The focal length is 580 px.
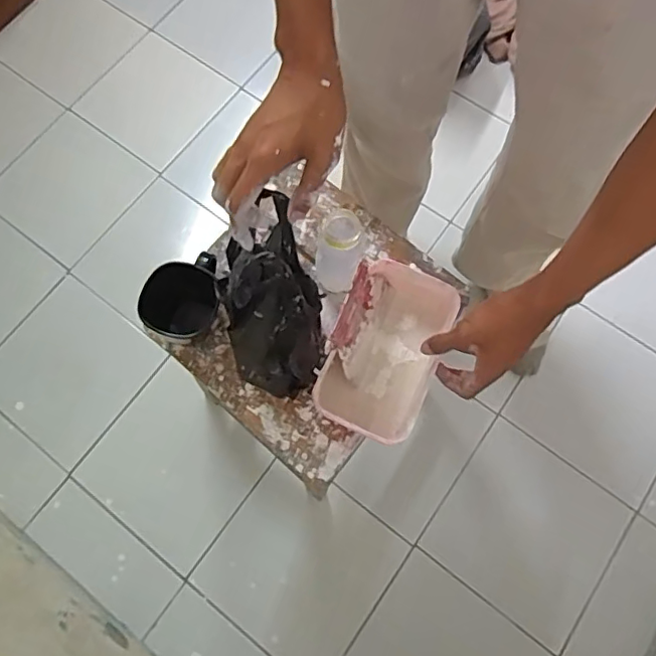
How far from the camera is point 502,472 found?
1170 mm

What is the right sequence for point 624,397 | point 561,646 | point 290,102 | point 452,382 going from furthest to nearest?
1. point 624,397
2. point 561,646
3. point 452,382
4. point 290,102

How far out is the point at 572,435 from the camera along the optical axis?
3.887ft

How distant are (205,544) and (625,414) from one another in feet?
2.81

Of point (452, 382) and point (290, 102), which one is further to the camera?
point (452, 382)

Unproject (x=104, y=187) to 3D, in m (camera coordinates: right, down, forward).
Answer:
(-0.530, -0.333, 1.320)

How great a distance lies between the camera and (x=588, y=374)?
1.21 metres

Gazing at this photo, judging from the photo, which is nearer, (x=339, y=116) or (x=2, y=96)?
(x=339, y=116)

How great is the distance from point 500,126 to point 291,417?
1003 millimetres

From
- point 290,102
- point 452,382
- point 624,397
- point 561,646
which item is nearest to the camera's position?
point 290,102

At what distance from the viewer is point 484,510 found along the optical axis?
1.15 m

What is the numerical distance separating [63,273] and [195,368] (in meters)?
0.73

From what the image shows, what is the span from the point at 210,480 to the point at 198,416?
0.13 m

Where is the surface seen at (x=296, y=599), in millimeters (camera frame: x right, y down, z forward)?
(-61, 486, 1090)

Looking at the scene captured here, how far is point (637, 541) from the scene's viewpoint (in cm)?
113.4

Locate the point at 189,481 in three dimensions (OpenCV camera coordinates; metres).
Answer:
(-0.274, 0.298, 1.153)

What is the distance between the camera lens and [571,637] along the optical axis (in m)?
1.10

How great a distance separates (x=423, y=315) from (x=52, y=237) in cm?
94.9

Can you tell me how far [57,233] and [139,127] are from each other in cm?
32.5

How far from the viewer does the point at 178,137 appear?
1.34 m

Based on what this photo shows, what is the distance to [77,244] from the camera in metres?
1.27

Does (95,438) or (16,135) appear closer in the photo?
(95,438)

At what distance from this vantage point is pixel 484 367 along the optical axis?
1.883 feet
